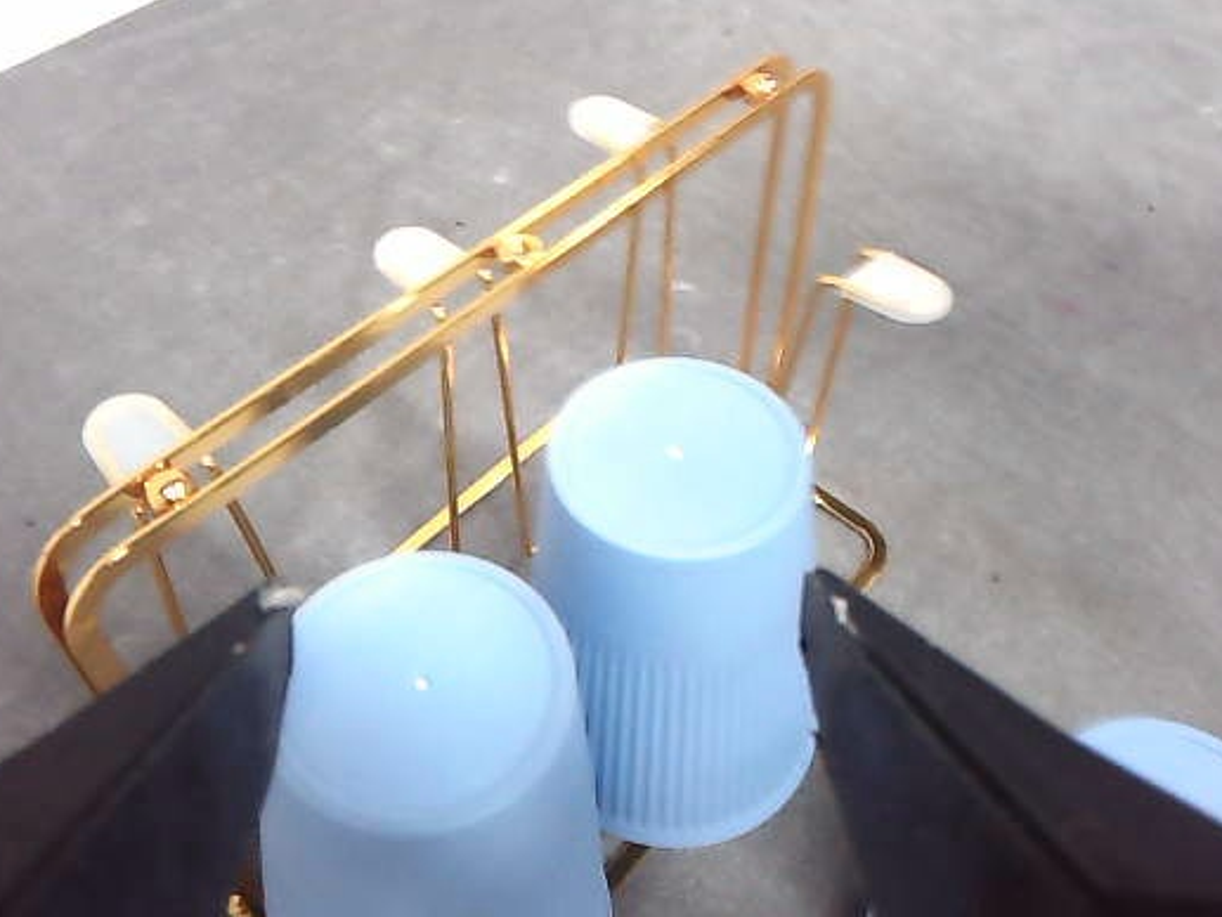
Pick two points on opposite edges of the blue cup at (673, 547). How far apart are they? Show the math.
Actual size ~ 12.2 cm
Opposite edges: (673, 358), (673, 847)
Size in pixels = 847 - 358 = 489 px
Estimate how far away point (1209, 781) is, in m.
0.20
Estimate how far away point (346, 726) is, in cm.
18.8
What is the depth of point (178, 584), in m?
0.38
